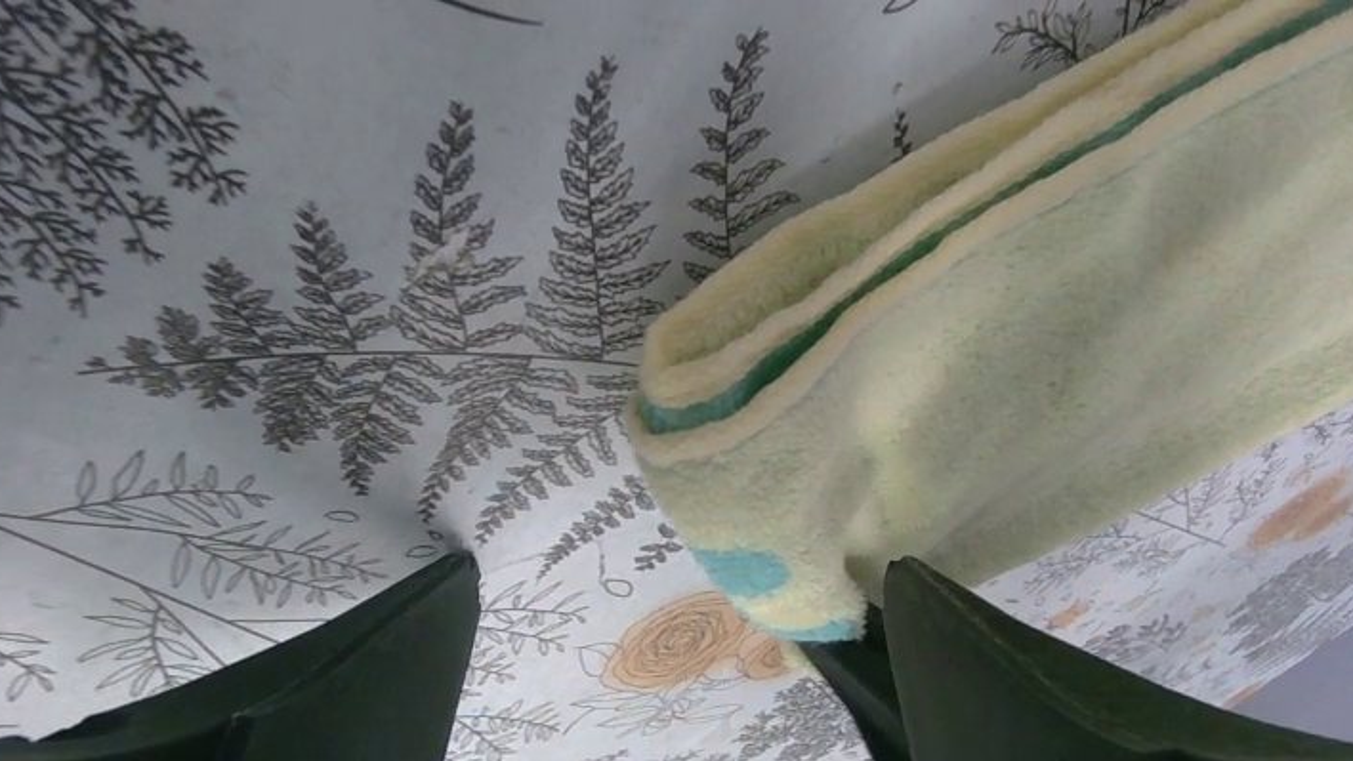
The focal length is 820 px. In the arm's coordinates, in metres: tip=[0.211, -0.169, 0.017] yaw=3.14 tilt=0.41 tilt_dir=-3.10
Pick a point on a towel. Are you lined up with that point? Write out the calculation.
Towel: pixel (1186, 246)
Where the gripper would land: (645, 508)
Gap right in the image ~ 0.096 m
Gap up in the image ~ 0.044 m
Image right, in the arm's axes = (cos(yaw), sin(yaw)) = (cos(3.14), sin(3.14)) = (-1.000, 0.002)
Image up, in the arm's axes = (-sin(yaw), cos(yaw)) = (-0.002, -1.000)
Move = gap right * image right + gap up * image up = 0.096 * (-1.000, 0.002) + 0.044 * (-0.002, -1.000) = (-0.096, -0.044) m
Target = tip + move = (0.211, -0.169) + (-0.096, -0.044) = (0.115, -0.213) m
Distance to move = sqrt((-0.096)**2 + (-0.044)**2) = 0.106 m
Lined up (within 0.02 m)? 0.106 >= 0.02, so no
